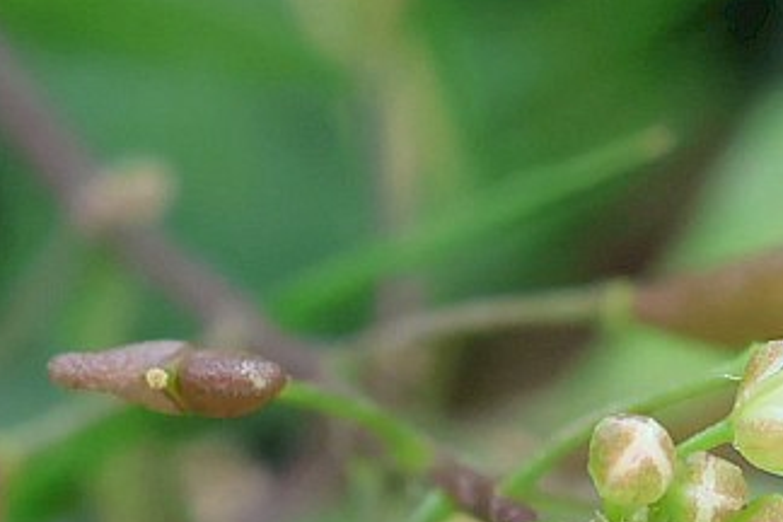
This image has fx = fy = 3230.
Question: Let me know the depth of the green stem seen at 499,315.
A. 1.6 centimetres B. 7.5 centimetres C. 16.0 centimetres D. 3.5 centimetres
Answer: B. 7.5 centimetres

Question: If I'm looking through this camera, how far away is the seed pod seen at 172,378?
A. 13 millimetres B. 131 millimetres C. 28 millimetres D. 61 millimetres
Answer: D. 61 millimetres

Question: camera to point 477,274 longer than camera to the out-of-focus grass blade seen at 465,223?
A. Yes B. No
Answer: A. Yes

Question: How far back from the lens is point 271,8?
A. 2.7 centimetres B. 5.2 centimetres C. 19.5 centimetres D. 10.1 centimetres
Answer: D. 10.1 centimetres

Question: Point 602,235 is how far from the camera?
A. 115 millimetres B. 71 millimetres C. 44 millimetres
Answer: A. 115 millimetres

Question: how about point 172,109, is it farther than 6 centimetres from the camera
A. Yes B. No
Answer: A. Yes

